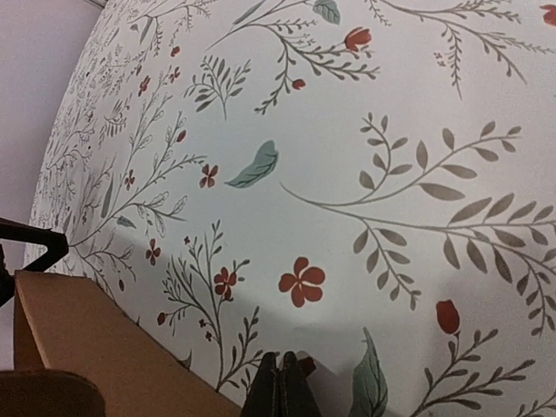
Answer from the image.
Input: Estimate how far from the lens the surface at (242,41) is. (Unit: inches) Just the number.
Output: 5.8
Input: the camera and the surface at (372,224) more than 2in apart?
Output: Yes.
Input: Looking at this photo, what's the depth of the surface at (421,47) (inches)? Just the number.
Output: 3.5
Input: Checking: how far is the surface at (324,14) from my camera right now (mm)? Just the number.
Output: 118
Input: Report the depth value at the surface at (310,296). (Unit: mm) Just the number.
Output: 98
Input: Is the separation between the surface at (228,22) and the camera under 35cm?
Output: Yes.
